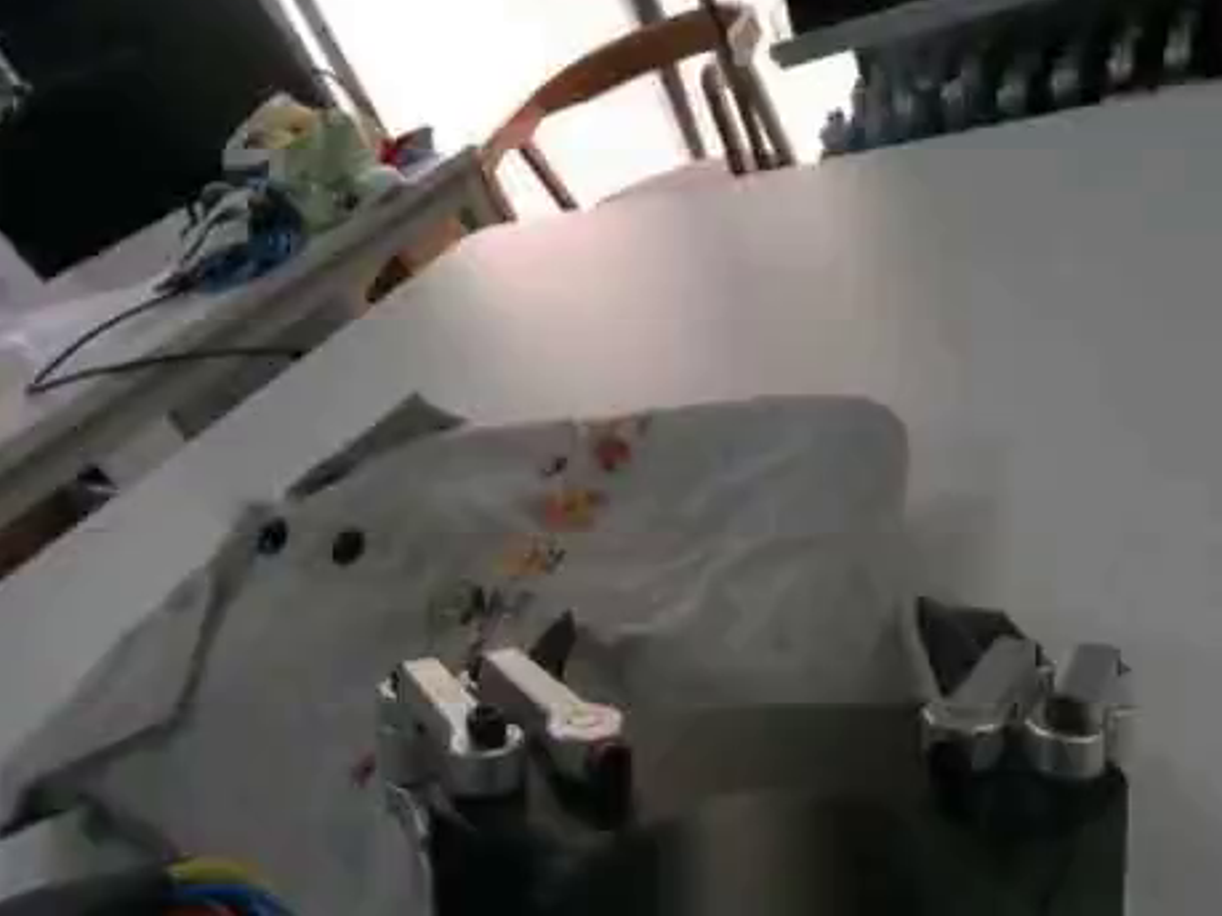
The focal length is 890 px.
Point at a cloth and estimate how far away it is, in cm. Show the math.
Location: (488, 536)
Endpoints: (98, 804), (903, 458)
Apparent size = √((903 - 98)² + (804 - 458)²) = 876 px
True size ≈ 30.0 cm
Depth = focal length · true size / apparent size = 890 · 30.0 / 876 = 30.5 cm
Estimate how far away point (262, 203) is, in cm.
114.4
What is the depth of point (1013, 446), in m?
0.285
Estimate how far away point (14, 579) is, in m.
0.545
